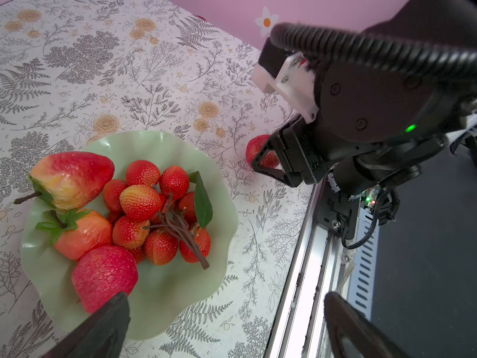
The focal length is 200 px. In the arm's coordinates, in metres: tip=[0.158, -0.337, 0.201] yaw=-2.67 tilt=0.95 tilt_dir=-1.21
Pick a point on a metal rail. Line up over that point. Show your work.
Metal rail: pixel (307, 279)
Spot straight below the gripper: (208, 298)
Error right in the image: about 0.149 m
Error up in the image: about 0.021 m
Image right, in the arm's axes = (cos(yaw), sin(yaw)) = (cos(-2.67), sin(-2.67)) = (-0.891, -0.454)
Image up, in the arm's axes = (-sin(yaw), cos(yaw)) = (0.454, -0.891)
Move = error right * image right + error up * image up = 0.149 * (-0.891, -0.454) + 0.021 * (0.454, -0.891) = (-0.123, -0.086) m
Goal = tip + move = (0.158, -0.337) + (-0.123, -0.086) = (0.035, -0.423) m
Distance to move = sqrt((-0.123)^2 + (-0.086)^2) = 0.150 m
Lined up before moving (within 0.02 m)? 0.150 >= 0.02, so no
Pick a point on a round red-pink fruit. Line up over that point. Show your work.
Round red-pink fruit: pixel (106, 276)
Spot straight below the gripper: (208, 298)
Error right in the image: about -0.094 m
Error up in the image: about 0.018 m
Image right, in the arm's axes = (cos(yaw), sin(yaw)) = (cos(-2.67), sin(-2.67)) = (-0.891, -0.454)
Image up, in the arm's axes = (-sin(yaw), cos(yaw)) = (0.454, -0.891)
Move = error right * image right + error up * image up = -0.094 * (-0.891, -0.454) + 0.018 * (0.454, -0.891) = (0.092, 0.027) m
Goal = tip + move = (0.158, -0.337) + (0.092, 0.027) = (0.250, -0.310) m
Distance to move = sqrt(0.092^2 + 0.027^2) = 0.096 m
Lined up before moving (within 0.02 m)? 0.096 >= 0.02, so no
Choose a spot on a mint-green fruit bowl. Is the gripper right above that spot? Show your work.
Mint-green fruit bowl: pixel (167, 142)
Spot straight below the gripper: (208, 298)
Error right in the image: about -0.064 m
Error up in the image: about 0.176 m
Image right, in the arm's axes = (cos(yaw), sin(yaw)) = (cos(-2.67), sin(-2.67)) = (-0.891, -0.454)
Image up, in the arm's axes = (-sin(yaw), cos(yaw)) = (0.454, -0.891)
Move = error right * image right + error up * image up = -0.064 * (-0.891, -0.454) + 0.176 * (0.454, -0.891) = (0.137, -0.128) m
Goal = tip + move = (0.158, -0.337) + (0.137, -0.128) = (0.295, -0.465) m
Distance to move = sqrt(0.137^2 + (-0.128)^2) = 0.187 m
Lined up (within 0.02 m)? 0.187 >= 0.02, so no
